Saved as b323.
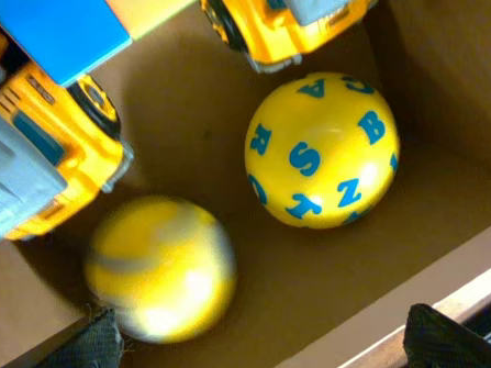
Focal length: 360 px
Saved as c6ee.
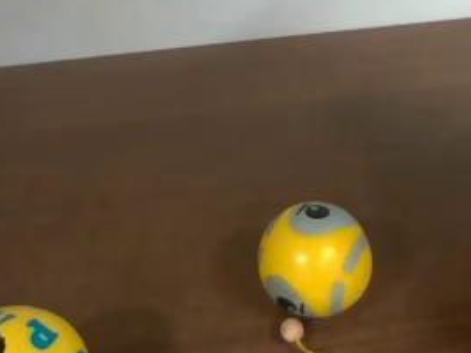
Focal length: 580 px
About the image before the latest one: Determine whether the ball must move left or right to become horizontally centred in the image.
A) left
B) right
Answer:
B)
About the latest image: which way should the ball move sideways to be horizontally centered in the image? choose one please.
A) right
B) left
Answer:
B)
